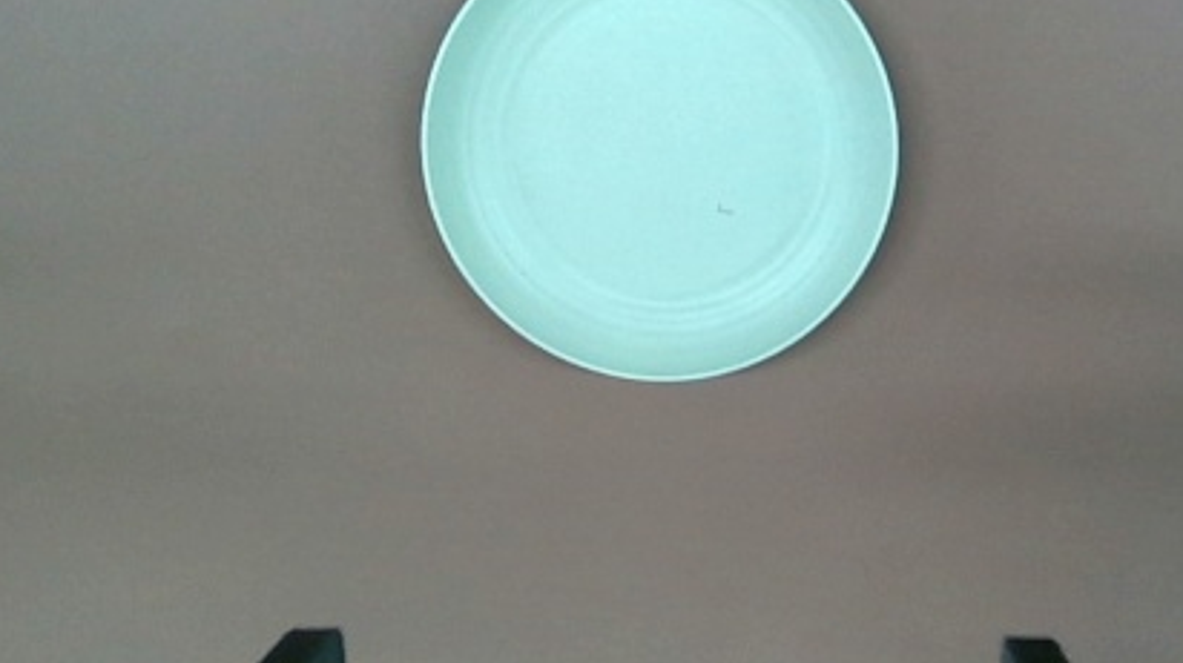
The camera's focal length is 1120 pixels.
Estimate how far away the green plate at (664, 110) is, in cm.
53.6
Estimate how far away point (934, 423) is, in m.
0.582
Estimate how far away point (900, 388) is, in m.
0.578
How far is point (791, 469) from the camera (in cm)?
58.9
